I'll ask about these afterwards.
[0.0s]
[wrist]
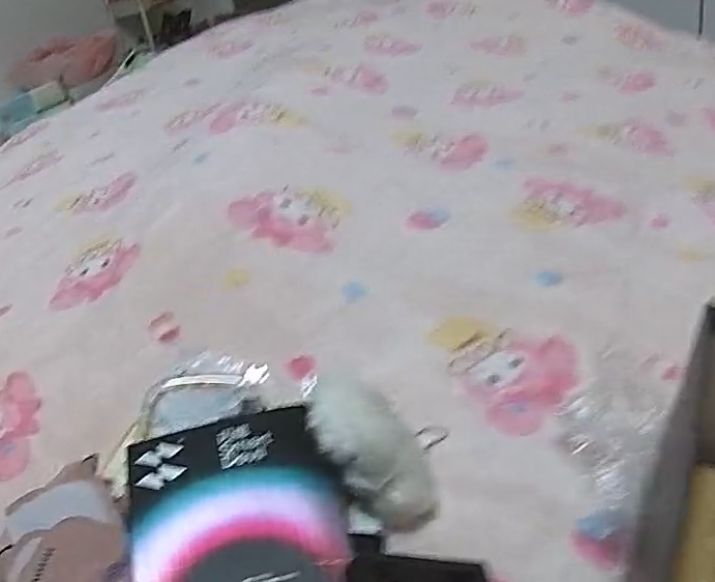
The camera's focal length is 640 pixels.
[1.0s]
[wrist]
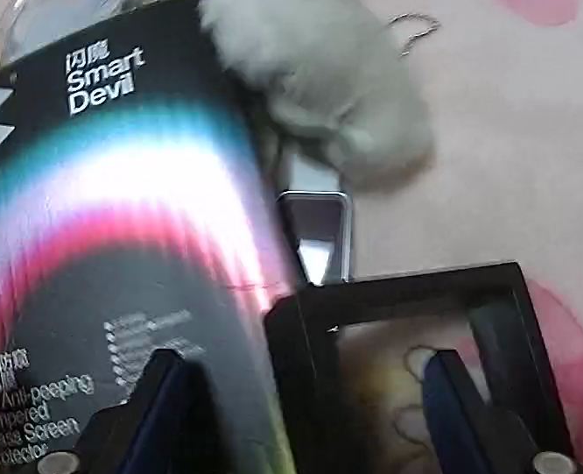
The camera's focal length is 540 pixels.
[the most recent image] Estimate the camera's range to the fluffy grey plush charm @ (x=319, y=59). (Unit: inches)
5 inches.
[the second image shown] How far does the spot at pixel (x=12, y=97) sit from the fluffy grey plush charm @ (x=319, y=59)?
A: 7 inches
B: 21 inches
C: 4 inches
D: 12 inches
C
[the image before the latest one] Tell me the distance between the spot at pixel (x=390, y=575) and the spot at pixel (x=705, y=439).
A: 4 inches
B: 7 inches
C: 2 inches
B
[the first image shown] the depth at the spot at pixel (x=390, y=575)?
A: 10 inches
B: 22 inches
A
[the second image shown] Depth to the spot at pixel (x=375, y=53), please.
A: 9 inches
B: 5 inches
B
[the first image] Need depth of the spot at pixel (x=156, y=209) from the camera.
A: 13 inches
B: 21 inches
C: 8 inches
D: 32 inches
B
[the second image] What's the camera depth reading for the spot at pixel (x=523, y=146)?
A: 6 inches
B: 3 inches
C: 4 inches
A
